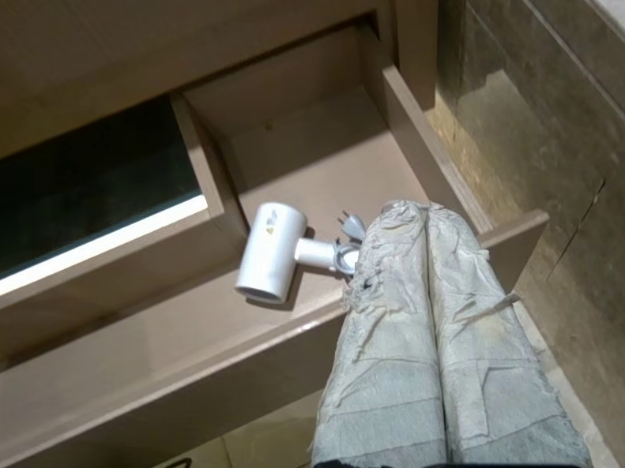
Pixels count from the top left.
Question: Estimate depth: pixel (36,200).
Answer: About 85.1 cm.

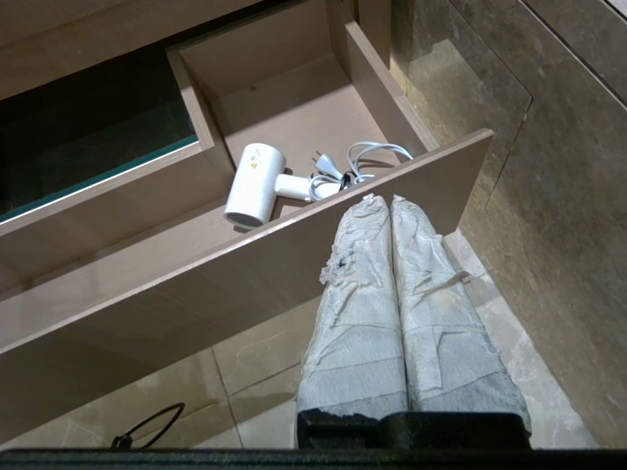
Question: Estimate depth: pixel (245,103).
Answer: About 73.7 cm.

